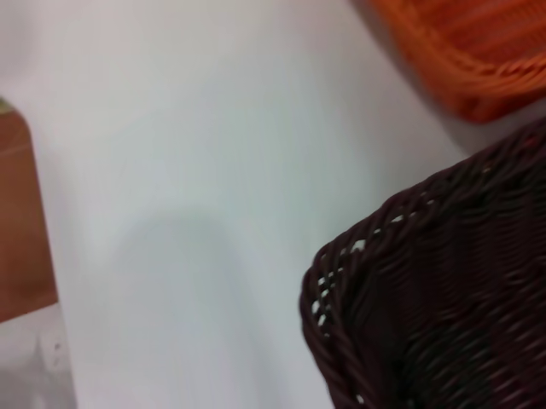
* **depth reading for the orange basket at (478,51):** 0.330 meters
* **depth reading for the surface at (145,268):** 0.316 meters
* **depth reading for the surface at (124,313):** 0.309 meters
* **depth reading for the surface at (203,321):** 0.300 meters
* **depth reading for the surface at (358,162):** 0.315 meters
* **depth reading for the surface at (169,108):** 0.351 meters
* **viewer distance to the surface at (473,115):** 0.298 meters
